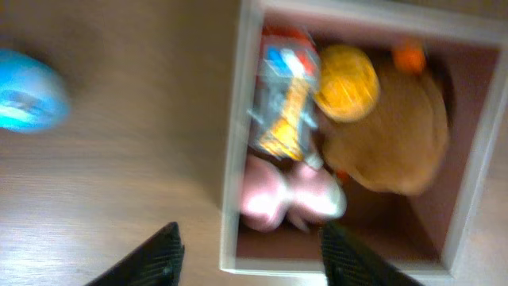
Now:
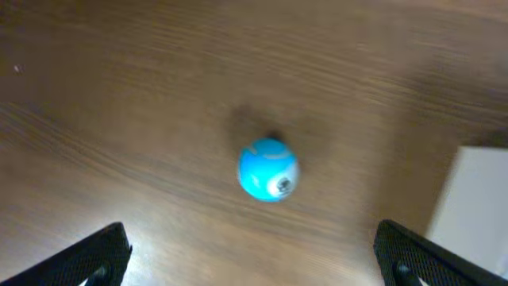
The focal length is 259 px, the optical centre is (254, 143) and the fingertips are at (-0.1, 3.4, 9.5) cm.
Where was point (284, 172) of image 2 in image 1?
[10, 83]
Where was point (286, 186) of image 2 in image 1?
[36, 105]
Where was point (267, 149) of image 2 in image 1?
out of view
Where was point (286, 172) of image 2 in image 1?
[15, 85]
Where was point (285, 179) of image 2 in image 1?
[21, 95]
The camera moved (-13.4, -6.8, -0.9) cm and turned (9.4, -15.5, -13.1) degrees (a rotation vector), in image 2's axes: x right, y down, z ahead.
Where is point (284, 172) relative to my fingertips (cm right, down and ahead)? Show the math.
Same point in image 1: (10, 83)
Lens distortion: small
With the camera's turn undone = (10, 83) rotated by (-9.4, 15.5, 13.1) degrees = (133, 97)
Disparity in x = 133 − 284 = -151 px
Pixels from centre = 133 − 254 = -121 px
Depth = (focal length × move right − pixels from centre × move ahead) ÷ disparity = (259 × (-13.4) − (-121) × (-0.9)) ÷ (-151) = (-3470.6 − 108.9) ÷ (-151) = -3579.5 ÷ (-151) = 23.7 cm
Right of the camera = (x − centre x) × depth ÷ focal length = (284 − 254) × 23.7 ÷ 259 = 2.7 cm
Down from the camera = (y − centre y) × depth ÷ focal length = (172 − 143) × 23.7 ÷ 259 = 2.7 cm
Offset = (right, down, depth) − fingertips = (2.7, 2.7, 23.7) − (-0.1, 3.4, 9.5) = (2.8, -0.7, 14.2) cm
If I closed now, would that point be between the fingertips? no
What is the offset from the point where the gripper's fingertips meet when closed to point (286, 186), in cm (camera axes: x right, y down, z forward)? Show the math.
Same point in image 1: (36, 105)
Lens distortion: small
With the camera's turn undone = (36, 105) rotated by (-9.4, 15.5, 13.1) degrees = (145, 117)
Disparity in x = 145 − 286 = -141 px
Pixels from centre = 145 − 254 = -109 px
Depth = (focal length × move right − pixels from centre × move ahead) ÷ disparity = (259 × (-13.4) − (-109) × (-0.9)) ÷ (-141) = (-3470.6 − 98.1) ÷ (-141) = -3568.7 ÷ (-141) = 25.3 cm
Right of the camera = (x − centre x) × depth ÷ focal length = (286 − 254) × 25.3 ÷ 259 = 3.1 cm
Down from the camera = (y − centre y) × depth ÷ focal length = (186 − 143) × 25.3 ÷ 259 = 4.2 cm
Offset = (right, down, depth) − fingertips = (3.1, 4.2, 25.3) − (-0.1, 3.4, 9.5) = (3.2, 0.8, 15.8) cm
If I closed now, would that point be between the fingertips? no
